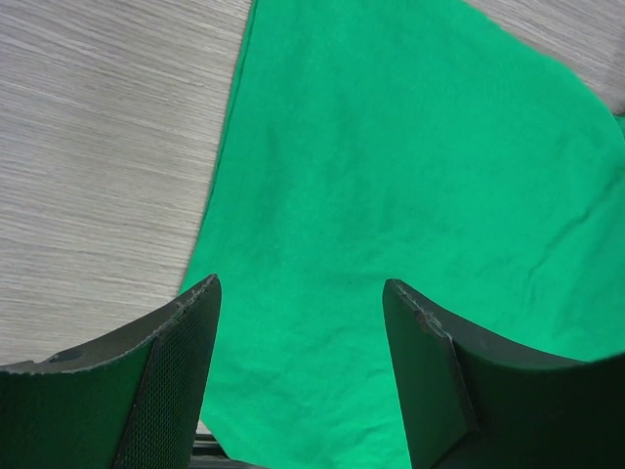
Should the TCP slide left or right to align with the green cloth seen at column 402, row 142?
Right
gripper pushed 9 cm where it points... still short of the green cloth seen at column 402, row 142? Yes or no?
Yes
